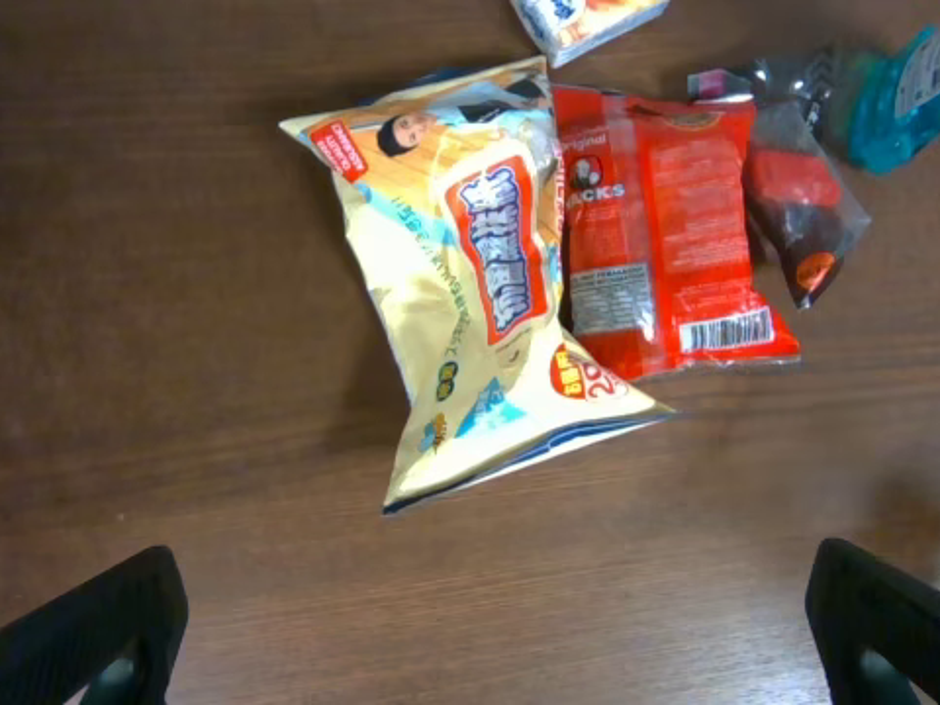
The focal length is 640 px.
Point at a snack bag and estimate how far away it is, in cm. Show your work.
Pixel: (441, 155)
Edge pixels: (400, 92), (528, 462)
Span in pixels = √((528 − 400)² + (462 − 92)²) = 392 px
Actual span ≈ 18.3 cm
Distance = focal length × actual span ÷ span in pixels = 640 × 18.3 ÷ 392 = 29.9 cm
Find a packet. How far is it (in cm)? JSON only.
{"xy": [584, 28], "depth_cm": 32.9}
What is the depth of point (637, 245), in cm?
30.7
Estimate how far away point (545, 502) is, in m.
0.332
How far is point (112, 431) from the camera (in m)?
0.311
